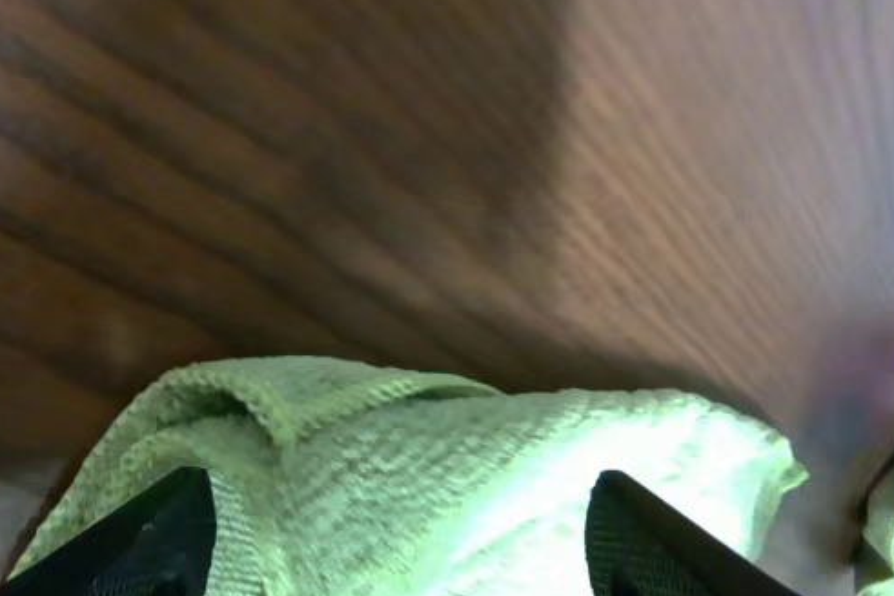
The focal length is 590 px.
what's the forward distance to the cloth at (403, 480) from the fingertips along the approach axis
8 millimetres

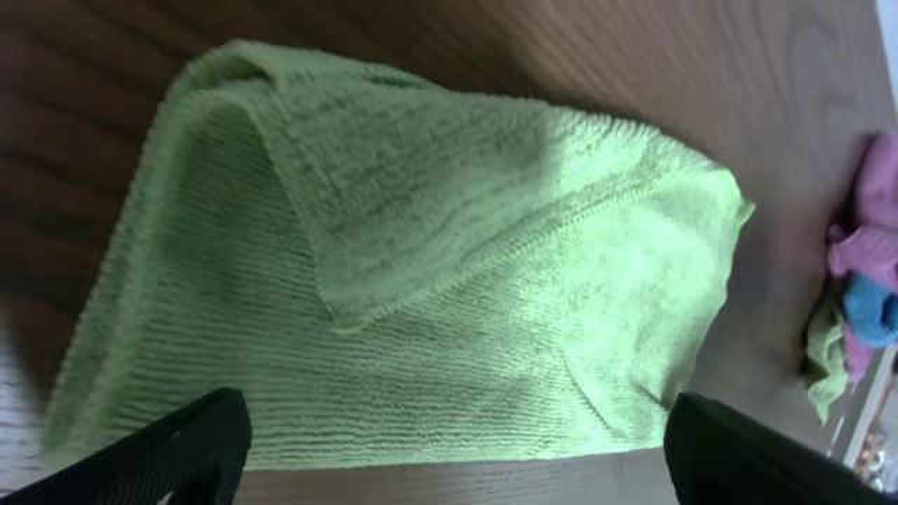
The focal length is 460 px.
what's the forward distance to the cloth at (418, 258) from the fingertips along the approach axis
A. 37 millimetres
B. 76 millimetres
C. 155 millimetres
A.

